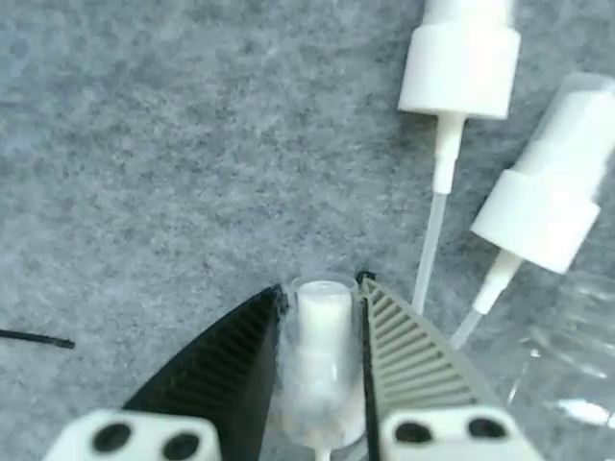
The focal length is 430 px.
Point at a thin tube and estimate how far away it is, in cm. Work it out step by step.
Position in the image: (438, 202)
Opposite edges: (417, 311), (440, 194)
Size in pixels = √((440 − 417)² + (311 − 194)²) = 119 px
Real size ≈ 3.2 cm
Depth = focal length × real size ÷ size in pixels = 430 × 3.2 ÷ 119 = 11.6 cm
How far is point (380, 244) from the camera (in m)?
0.111
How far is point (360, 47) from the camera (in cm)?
9.7
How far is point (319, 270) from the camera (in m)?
0.114
